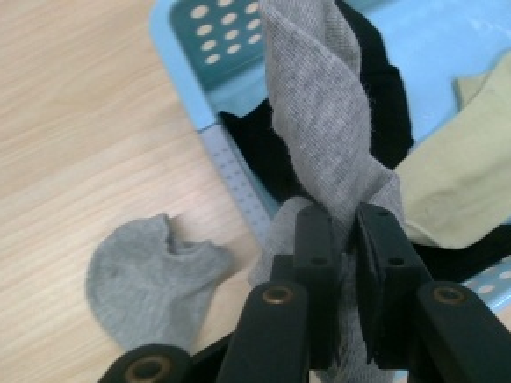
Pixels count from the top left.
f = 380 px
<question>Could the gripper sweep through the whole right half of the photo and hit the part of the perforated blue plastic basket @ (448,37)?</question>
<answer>yes</answer>
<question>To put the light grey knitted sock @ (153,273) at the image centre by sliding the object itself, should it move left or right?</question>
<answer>right</answer>
